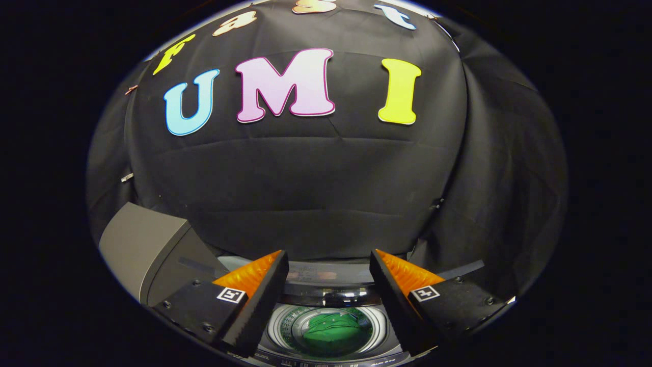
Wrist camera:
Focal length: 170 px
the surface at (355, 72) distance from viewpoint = 18.2 inches
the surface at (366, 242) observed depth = 34.9 inches
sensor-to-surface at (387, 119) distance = 22.2 inches
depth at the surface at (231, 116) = 21.3 inches
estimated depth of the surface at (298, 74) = 18.4 inches
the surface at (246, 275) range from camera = 3.7 inches
